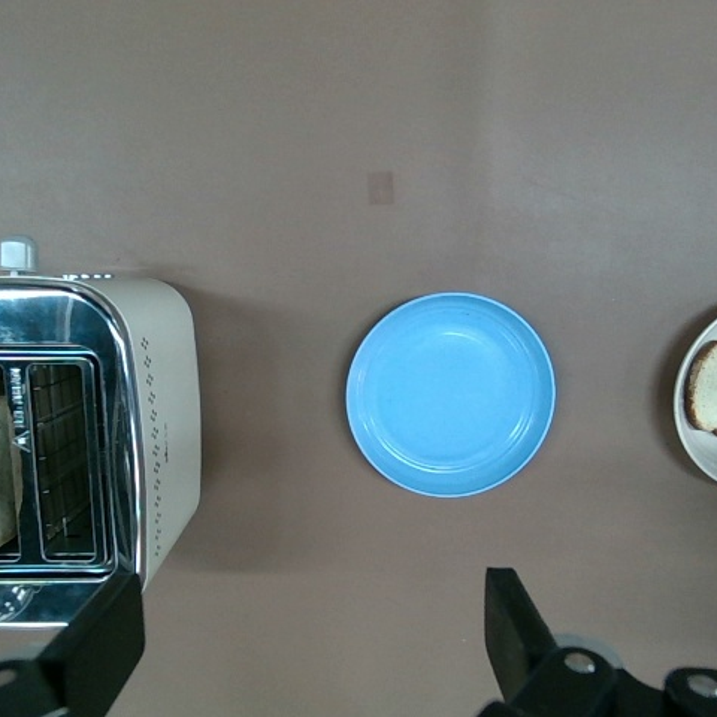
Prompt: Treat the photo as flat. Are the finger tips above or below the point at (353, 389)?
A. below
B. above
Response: A

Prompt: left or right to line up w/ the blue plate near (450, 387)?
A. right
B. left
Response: A

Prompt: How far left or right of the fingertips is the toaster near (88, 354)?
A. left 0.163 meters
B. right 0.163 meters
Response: A

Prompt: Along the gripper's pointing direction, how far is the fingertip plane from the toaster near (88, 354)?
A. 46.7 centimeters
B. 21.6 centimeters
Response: B

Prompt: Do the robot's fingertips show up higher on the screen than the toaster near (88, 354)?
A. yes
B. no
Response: B

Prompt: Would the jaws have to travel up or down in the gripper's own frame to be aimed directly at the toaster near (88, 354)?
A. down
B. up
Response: B

